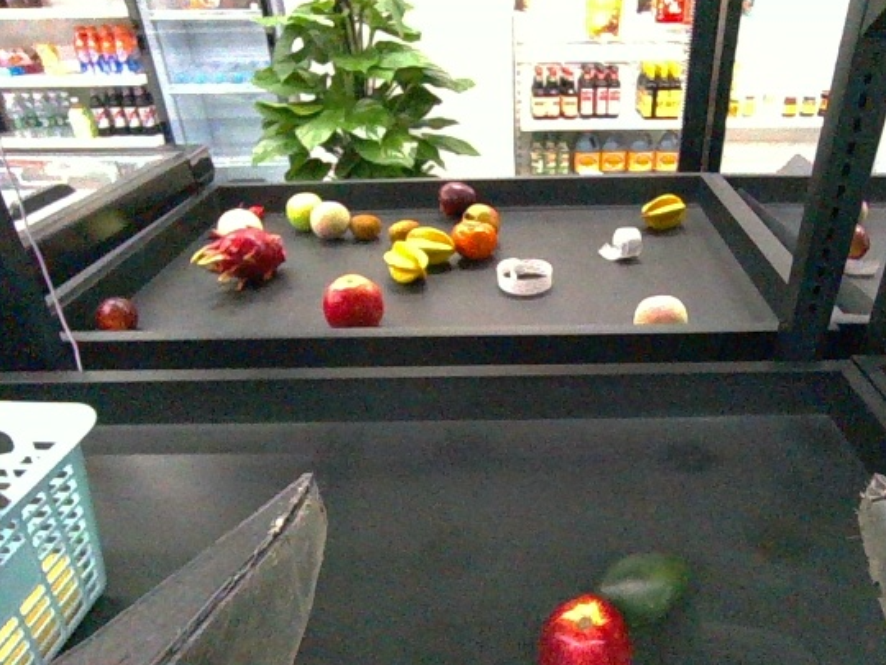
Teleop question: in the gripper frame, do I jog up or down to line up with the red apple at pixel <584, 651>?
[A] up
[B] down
B
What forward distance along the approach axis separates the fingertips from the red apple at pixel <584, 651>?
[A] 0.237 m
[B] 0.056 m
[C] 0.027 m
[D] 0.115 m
A
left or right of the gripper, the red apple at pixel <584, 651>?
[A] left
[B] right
B
